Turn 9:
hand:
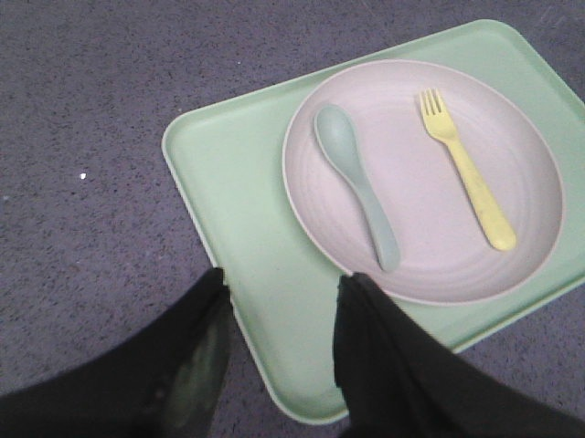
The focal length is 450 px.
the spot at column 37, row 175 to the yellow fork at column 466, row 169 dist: 348 mm
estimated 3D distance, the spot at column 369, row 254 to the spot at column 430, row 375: 272 mm
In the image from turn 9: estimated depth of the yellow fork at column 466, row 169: 381 mm
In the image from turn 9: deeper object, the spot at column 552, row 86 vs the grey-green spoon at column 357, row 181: the spot at column 552, row 86
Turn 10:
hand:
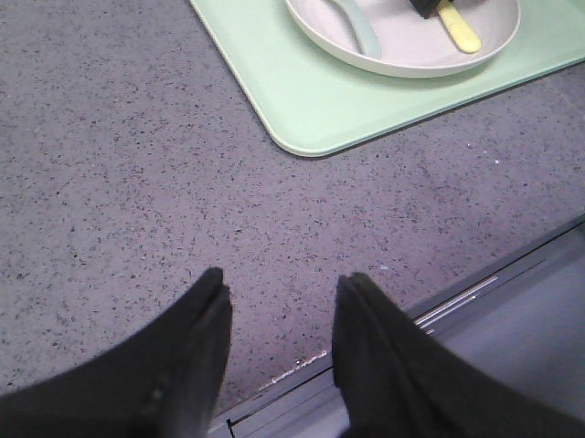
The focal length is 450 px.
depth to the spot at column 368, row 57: 373 mm
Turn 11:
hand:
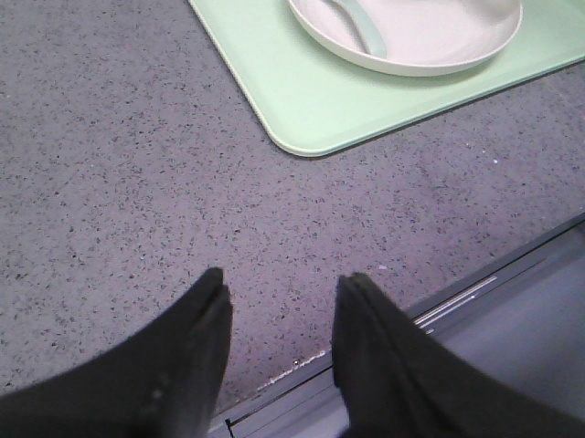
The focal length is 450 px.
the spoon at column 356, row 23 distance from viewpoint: 411 mm
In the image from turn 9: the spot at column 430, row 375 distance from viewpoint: 73 mm
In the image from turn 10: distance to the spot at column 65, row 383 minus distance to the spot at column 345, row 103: -308 mm
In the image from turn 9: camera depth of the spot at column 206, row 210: 350 mm
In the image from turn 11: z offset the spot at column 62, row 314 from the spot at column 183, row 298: 172 mm
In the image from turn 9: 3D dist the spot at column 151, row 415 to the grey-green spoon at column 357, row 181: 316 mm
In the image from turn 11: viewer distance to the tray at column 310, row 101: 374 mm
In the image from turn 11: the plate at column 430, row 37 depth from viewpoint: 428 mm
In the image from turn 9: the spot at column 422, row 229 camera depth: 359 mm
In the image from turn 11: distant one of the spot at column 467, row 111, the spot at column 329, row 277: the spot at column 467, row 111
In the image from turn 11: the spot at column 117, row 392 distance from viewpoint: 65 mm
